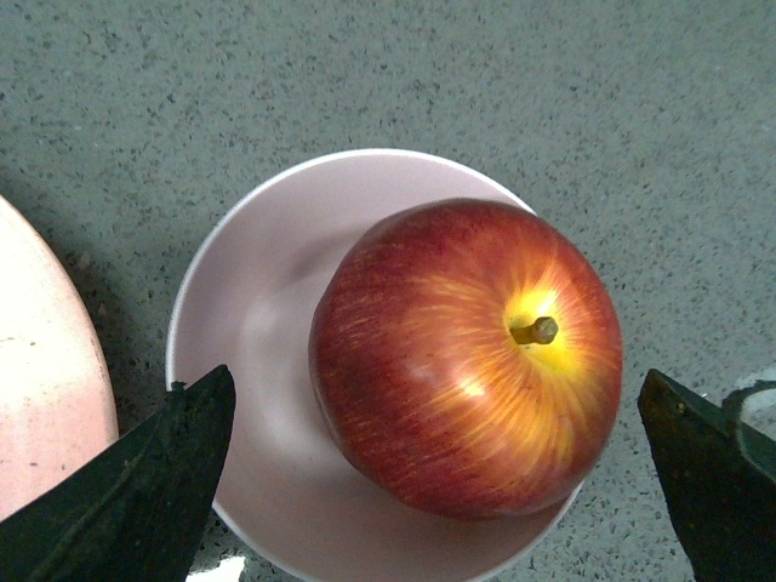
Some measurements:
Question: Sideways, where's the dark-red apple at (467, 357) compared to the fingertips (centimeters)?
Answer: Right 0.6 cm

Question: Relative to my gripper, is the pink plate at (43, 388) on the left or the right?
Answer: Left

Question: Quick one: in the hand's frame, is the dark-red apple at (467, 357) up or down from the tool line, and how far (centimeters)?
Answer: Up 0.9 cm

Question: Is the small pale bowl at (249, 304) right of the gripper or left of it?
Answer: Left

